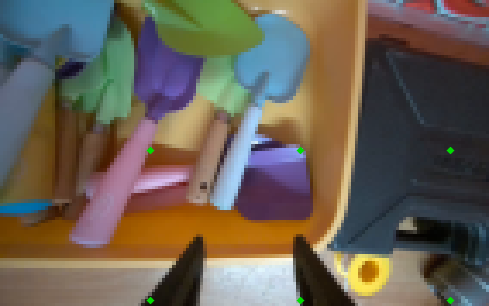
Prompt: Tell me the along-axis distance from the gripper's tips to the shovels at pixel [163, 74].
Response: 4.9 in

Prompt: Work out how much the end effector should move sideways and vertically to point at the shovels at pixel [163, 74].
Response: left: 3.4 in / up: 2.8 in

